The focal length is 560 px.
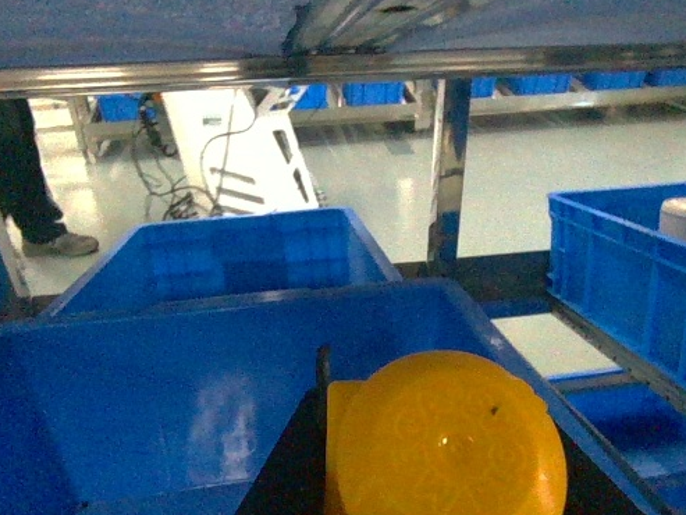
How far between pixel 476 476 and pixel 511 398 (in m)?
0.010

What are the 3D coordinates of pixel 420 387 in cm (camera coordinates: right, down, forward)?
(1.0, 1.6, 6.8)

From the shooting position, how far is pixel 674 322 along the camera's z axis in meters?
0.611

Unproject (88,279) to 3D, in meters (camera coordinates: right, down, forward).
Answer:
(-0.280, 0.024, 0.622)

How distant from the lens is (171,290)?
0.869 meters

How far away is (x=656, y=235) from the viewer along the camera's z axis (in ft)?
2.061

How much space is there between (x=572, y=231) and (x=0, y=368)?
2.444ft

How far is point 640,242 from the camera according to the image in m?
0.664

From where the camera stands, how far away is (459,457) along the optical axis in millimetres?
62

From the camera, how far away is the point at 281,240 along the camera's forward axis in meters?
0.866

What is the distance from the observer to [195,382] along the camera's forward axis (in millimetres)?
453

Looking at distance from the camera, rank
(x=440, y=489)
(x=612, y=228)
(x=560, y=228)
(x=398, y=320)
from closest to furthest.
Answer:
1. (x=440, y=489)
2. (x=398, y=320)
3. (x=612, y=228)
4. (x=560, y=228)

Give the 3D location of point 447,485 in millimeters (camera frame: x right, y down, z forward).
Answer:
(12, 26, 61)

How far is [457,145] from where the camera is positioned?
31.83 inches

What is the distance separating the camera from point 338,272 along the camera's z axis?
88.7 centimetres

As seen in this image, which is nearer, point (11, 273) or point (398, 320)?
point (398, 320)

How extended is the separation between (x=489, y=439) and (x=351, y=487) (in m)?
0.017

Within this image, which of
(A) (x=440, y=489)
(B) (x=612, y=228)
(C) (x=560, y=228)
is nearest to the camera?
(A) (x=440, y=489)

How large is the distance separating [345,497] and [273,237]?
80.9cm

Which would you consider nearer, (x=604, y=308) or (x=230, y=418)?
(x=230, y=418)

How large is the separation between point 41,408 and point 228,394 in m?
0.143

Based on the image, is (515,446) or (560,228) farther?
(560,228)
